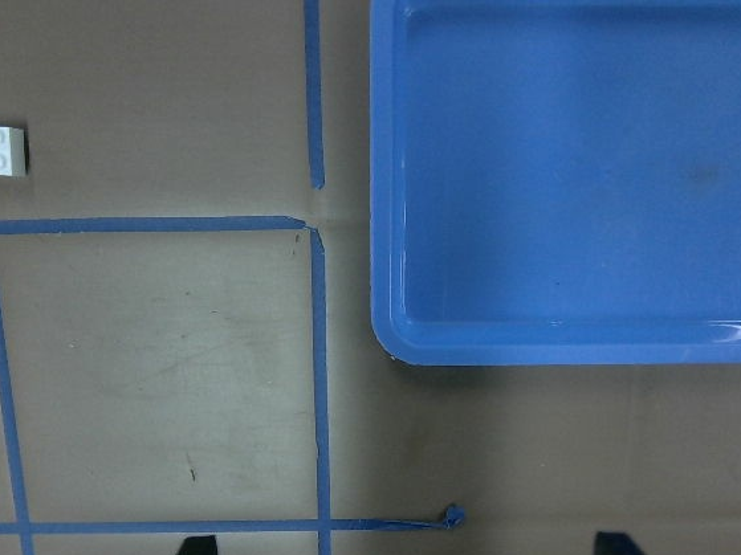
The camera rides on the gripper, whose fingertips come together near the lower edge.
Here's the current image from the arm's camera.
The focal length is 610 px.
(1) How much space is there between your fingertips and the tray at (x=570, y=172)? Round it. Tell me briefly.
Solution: My estimate: 34 centimeters.
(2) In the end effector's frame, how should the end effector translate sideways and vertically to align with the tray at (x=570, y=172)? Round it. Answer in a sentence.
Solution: Move 13 centimeters right and 13 centimeters up.
